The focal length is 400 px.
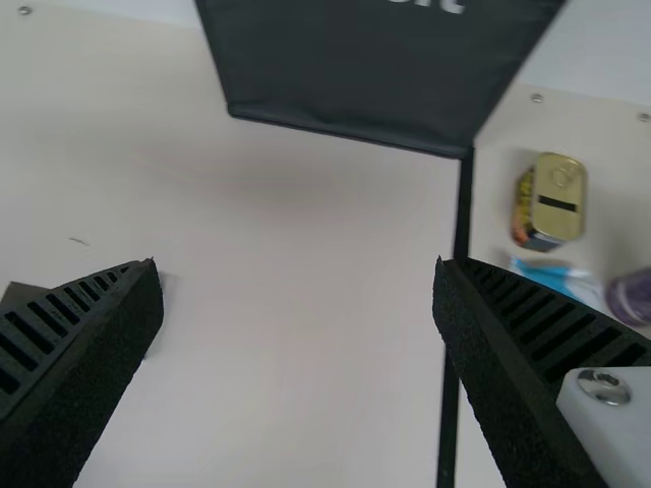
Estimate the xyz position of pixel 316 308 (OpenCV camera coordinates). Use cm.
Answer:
(-1.0, 6.7, 41.1)

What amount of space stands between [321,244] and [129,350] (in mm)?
344

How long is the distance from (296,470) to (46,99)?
51.4 centimetres

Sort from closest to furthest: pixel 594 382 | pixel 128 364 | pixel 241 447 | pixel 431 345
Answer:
1. pixel 594 382
2. pixel 128 364
3. pixel 241 447
4. pixel 431 345

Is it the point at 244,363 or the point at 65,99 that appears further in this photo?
the point at 65,99

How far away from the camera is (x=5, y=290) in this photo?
404 millimetres

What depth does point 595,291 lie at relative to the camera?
15.18 inches

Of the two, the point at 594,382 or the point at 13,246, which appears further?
the point at 13,246

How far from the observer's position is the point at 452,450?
14.60 inches

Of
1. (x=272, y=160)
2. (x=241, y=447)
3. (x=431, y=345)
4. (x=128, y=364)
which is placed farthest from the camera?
(x=272, y=160)

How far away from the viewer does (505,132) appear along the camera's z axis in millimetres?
496

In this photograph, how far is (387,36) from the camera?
1.130ft

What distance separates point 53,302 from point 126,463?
0.346 m

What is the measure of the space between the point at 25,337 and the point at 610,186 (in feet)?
1.876

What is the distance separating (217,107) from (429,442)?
44.0 cm

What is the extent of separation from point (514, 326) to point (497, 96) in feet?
1.187

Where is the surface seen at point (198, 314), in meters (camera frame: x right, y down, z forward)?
(-0.129, 0.072, 0.404)

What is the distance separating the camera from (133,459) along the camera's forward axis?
357 mm

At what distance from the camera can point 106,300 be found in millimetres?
91

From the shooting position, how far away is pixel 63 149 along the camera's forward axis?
0.463m

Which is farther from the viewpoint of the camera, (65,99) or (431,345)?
(65,99)

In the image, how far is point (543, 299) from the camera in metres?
0.087

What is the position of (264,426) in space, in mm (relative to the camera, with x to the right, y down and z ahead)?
(-57, 171, 371)
